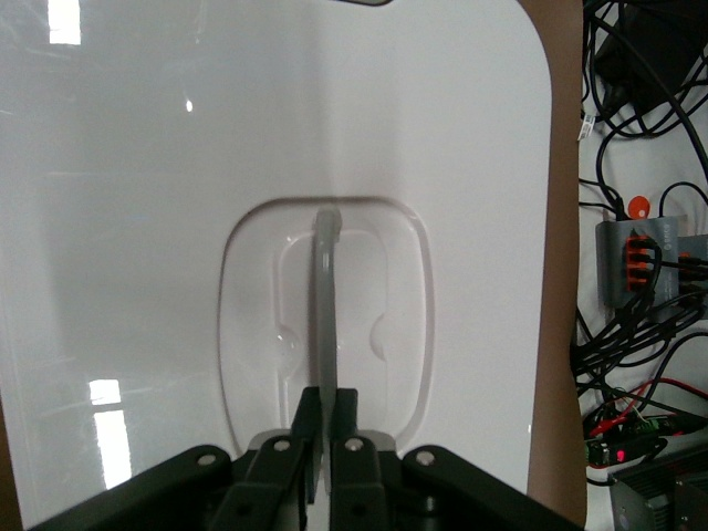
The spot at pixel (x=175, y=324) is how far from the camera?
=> Close to 6.8 in.
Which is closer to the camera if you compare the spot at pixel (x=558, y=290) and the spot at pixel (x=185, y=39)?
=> It looks like the spot at pixel (x=185, y=39) is nearer.
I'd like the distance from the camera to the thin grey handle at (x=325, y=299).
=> It's roughly 5.9 in from the lens.
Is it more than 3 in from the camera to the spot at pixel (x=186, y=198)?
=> yes
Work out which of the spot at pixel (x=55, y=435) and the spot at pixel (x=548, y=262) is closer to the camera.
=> Should be the spot at pixel (x=55, y=435).
